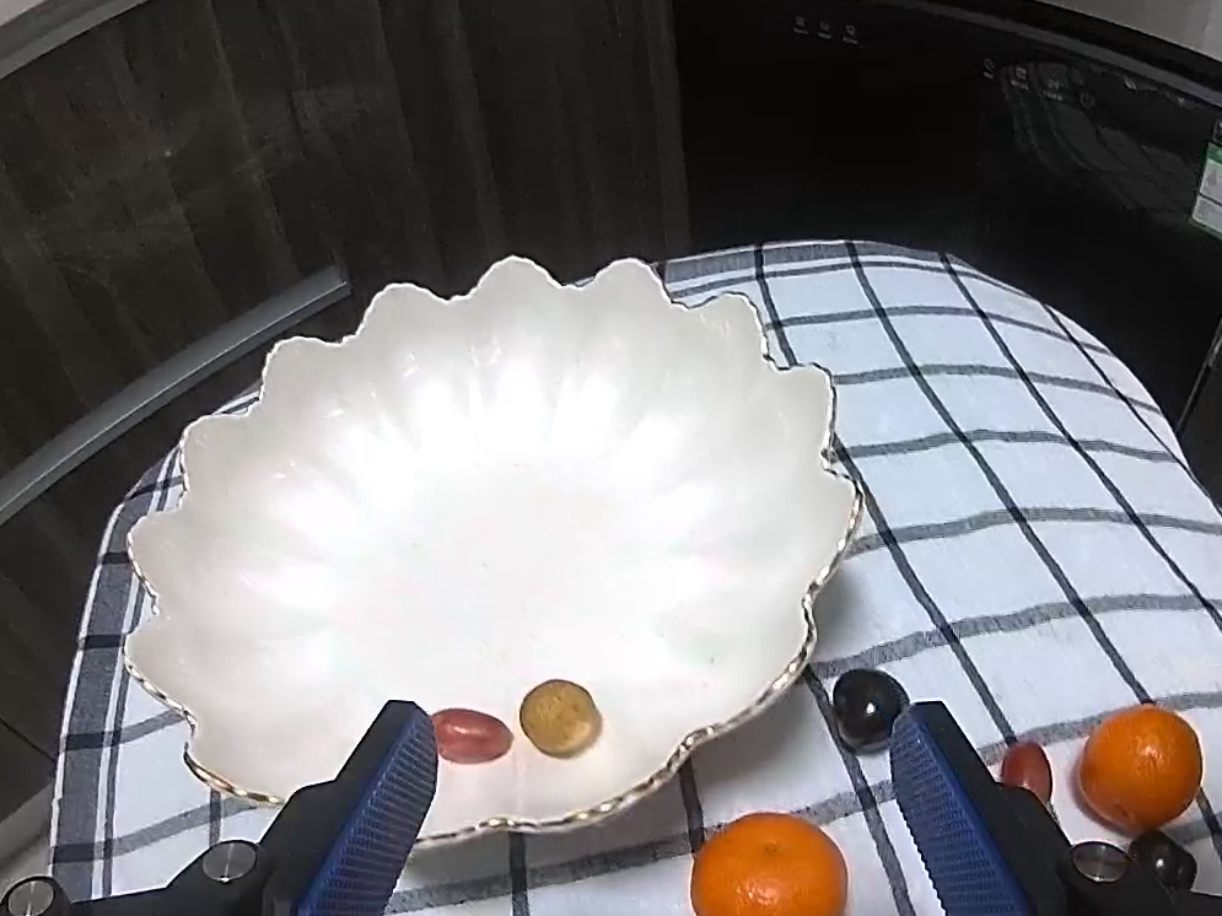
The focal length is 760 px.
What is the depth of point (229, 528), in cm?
29.3
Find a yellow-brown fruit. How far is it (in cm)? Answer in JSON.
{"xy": [559, 718], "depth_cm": 23.8}
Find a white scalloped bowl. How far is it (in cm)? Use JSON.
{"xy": [378, 467], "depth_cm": 35.1}
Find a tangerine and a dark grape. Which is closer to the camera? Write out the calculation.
Tangerine: pixel (768, 887), depth: about 19.0 cm
Dark grape: pixel (870, 706), depth: about 24.1 cm
Comparison: 19.0 < 24.1
Answer: tangerine
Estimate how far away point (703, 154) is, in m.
0.77
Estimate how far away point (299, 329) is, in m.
0.64
